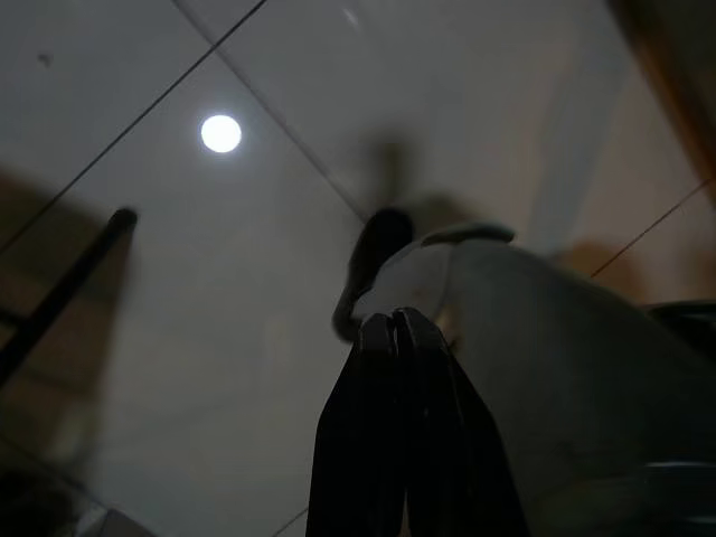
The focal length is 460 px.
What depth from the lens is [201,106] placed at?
21.89 inches

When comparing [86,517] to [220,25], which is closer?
[220,25]

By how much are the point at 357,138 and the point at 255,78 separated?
0.142 metres

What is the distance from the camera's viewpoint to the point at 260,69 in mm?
551

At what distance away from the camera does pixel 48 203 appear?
55.9cm

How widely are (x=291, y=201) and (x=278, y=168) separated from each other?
0.046m

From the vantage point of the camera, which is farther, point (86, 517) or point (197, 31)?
point (86, 517)

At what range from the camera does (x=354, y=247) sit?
0.629 metres

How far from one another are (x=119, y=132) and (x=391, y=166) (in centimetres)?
33.7

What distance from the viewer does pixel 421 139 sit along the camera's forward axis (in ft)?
1.930

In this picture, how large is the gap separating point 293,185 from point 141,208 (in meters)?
0.194

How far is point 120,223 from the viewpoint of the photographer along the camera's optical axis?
57.3cm

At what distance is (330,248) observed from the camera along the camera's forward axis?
2.042ft

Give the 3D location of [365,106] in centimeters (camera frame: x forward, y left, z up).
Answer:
(57.3, 0.0, 19.5)

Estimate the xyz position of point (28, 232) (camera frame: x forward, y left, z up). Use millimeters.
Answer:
(562, 419, 37)

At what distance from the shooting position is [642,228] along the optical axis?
2.136ft

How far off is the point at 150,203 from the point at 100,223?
7.0 cm

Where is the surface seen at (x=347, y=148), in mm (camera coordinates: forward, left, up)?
(583, 22, 146)

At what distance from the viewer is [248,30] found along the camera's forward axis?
54.0cm

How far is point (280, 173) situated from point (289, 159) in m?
0.022
